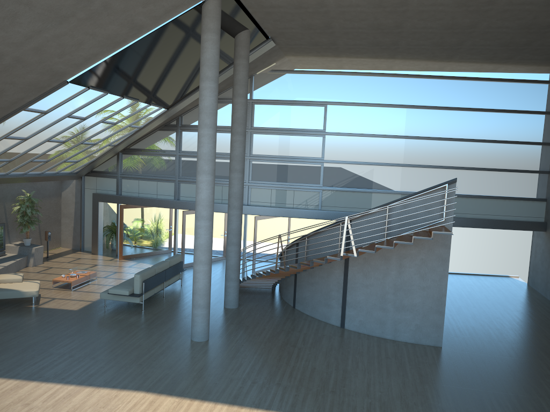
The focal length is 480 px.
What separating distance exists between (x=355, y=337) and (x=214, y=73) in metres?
6.39

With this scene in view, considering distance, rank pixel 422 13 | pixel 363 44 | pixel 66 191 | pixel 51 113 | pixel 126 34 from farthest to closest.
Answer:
pixel 66 191, pixel 363 44, pixel 51 113, pixel 422 13, pixel 126 34

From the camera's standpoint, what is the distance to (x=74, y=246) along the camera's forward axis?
60.3ft

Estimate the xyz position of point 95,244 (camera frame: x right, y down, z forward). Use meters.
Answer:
(-6.61, 1.42, 17.57)

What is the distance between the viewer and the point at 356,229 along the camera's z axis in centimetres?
1077

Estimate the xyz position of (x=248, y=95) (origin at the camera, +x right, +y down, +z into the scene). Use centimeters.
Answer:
(-86, -363, 1566)

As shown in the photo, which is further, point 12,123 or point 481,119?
point 481,119

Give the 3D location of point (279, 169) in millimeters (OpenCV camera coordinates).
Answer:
(133, -1194, 15681)

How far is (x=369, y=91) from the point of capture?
15161 millimetres

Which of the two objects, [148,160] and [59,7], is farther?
[148,160]

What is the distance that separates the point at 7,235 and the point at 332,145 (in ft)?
36.5

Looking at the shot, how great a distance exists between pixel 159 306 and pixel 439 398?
7.00 meters

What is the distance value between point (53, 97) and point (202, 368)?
21.6 feet

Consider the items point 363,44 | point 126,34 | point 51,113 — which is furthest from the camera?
point 363,44

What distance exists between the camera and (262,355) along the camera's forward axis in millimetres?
9344

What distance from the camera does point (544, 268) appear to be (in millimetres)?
15019

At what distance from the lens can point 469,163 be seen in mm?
15250

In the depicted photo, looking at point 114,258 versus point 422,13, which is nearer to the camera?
point 422,13

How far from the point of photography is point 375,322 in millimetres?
10639

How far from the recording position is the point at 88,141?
14.4 m

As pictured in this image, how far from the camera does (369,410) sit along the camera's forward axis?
24.5 feet

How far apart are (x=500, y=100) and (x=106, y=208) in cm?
1527

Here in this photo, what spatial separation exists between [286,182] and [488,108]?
6.84m
